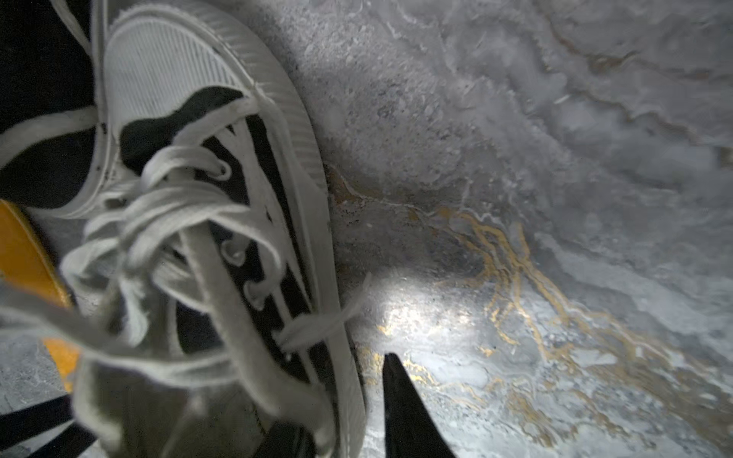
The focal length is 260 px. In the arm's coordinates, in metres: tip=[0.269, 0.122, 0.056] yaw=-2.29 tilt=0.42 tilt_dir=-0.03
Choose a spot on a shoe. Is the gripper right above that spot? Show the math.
Shoe: pixel (210, 108)
Spot straight below the gripper: (381, 308)
Offset right in the image ≈ -0.064 m
Offset up in the image ≈ 0.091 m
Image right, in the arm's axes = (cos(yaw), sin(yaw)) = (cos(-2.29), sin(-2.29)) = (-0.659, -0.752)
Image up, in the arm's axes = (-sin(yaw), cos(yaw)) = (0.752, -0.659)
Move = offset right · image right + offset up · image up = -0.064 · (-0.659, -0.752) + 0.091 · (0.752, -0.659) = (0.111, -0.012) m
Goal = tip + move = (0.269, 0.122) + (0.111, -0.012) = (0.380, 0.110) m
Distance to move = √(0.111² + (-0.012)²) = 0.112 m
Lined up (within 0.02 m)? 0.112 ≥ 0.02, so no
